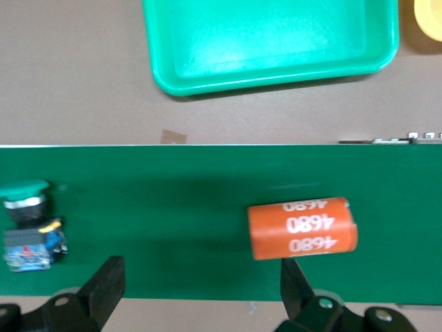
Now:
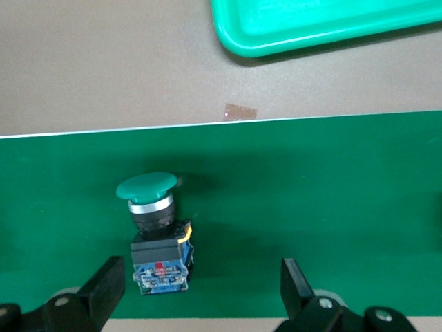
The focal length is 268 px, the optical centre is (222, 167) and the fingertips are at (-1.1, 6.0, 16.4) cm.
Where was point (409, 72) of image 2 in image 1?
[307, 113]
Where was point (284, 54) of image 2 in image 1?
[208, 95]
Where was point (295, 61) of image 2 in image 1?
[218, 99]
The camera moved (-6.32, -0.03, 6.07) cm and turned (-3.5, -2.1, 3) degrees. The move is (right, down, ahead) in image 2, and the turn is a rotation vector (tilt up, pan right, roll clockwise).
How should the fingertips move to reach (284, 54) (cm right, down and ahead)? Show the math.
In image 1: (208, 95)
Lens distortion: small
Corrected for the turn = (208, 95) rotated by (3.5, 2.1, -3) degrees = (213, 78)
Disparity in x = 213 - 284 = -71 px
Pixels from centre = 213 - 222 = -9 px
Depth = (focal length · move right - pixels from centre · move ahead) / disparity = (268 · (-6.32) - (-9) · 6.07) / (-71) = (-1693.76 - (-54.63)) / (-71) = -1639.13 / (-71) = 23.1 cm
Right of the camera = (x - centre x) · depth / focal length = (284 - 222) · 23.1 / 268 = 5.3 cm
Down from the camera = (y - centre y) · depth / focal length = (54 - 167) · 23.1 / 268 = -9.7 cm
From the fingertips = (right, down, depth) - fingertips = (5.3, -9.7, 23.1) - (-1.1, 6.0, 16.4) = (6.4, -15.7, 6.7) cm
Between the fingers? no
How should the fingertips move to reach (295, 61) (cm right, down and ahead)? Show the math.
In image 1: (218, 99)
Lens distortion: small
Corrected for the turn = (218, 99) rotated by (3.5, 2.1, -3) degrees = (224, 81)
Disparity in x = 224 - 295 = -71 px
Pixels from centre = 224 - 222 = 2 px
Depth = (focal length · move right - pixels from centre · move ahead) / disparity = (268 · (-6.32) - 2 · 6.07) / (-71) = (-1693.76 - 12.14) / (-71) = -1705.9 / (-71) = 24.0 cm
Right of the camera = (x - centre x) · depth / focal length = (295 - 222) · 24.0 / 268 = 6.5 cm
Down from the camera = (y - centre y) · depth / focal length = (61 - 167) · 24.0 / 268 = -9.5 cm
From the fingertips = (right, down, depth) - fingertips = (6.5, -9.5, 24.0) - (-1.1, 6.0, 16.4) = (7.6, -15.5, 7.6) cm
Between the fingers? no
